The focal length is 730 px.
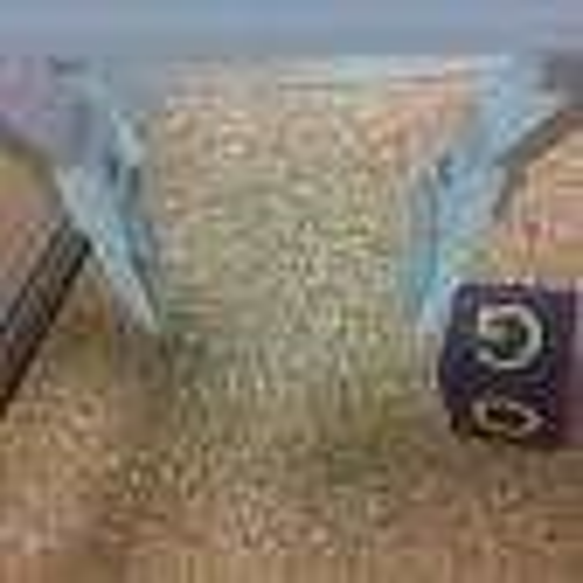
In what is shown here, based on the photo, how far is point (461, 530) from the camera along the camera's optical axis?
0.212m

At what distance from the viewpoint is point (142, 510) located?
9.56 inches

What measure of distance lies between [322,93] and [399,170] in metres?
0.067

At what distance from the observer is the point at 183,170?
33.8 centimetres

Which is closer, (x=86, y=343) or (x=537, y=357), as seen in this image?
(x=537, y=357)

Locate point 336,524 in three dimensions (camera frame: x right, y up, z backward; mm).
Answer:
(12, -71, -223)

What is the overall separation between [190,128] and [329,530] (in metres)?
0.211

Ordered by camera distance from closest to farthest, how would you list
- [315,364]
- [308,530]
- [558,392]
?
1. [558,392]
2. [308,530]
3. [315,364]

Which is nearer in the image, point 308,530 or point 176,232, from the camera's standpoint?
point 308,530

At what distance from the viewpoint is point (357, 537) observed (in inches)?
8.61

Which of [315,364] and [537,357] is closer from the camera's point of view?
[537,357]

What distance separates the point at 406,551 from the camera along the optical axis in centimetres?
21.3

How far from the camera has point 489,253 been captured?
0.267 m

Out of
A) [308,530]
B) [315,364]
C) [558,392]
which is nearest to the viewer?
[558,392]

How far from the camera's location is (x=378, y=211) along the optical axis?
0.293 meters

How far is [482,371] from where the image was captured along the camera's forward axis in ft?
0.663

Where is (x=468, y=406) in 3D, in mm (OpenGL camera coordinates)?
(49, -33, -212)

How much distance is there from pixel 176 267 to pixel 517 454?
0.154 m

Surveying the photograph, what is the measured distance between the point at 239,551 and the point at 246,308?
9.2cm

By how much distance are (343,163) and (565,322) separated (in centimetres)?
13.8

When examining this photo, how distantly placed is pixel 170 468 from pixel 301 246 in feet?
0.329

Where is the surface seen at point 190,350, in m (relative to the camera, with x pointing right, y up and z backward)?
(-0.041, -0.022, -0.276)

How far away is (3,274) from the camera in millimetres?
312
